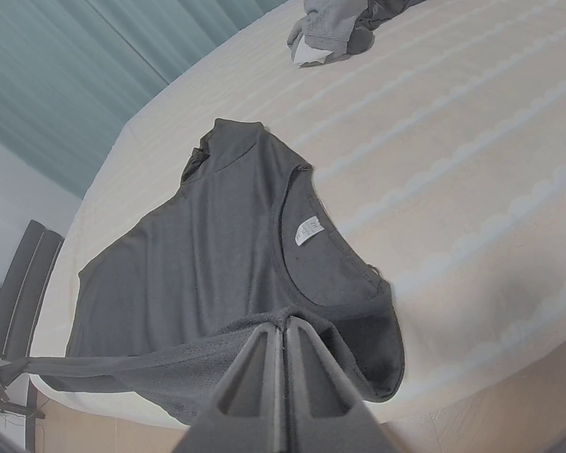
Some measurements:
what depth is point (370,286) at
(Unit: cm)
~19.4 centimeters
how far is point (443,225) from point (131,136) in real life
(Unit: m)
~1.238 meters
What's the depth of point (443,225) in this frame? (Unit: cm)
~18.4 centimeters
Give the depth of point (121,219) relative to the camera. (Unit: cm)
~53.5 centimeters
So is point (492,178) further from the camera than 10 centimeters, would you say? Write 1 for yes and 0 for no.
1
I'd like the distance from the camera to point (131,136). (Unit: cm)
~98.3 centimeters
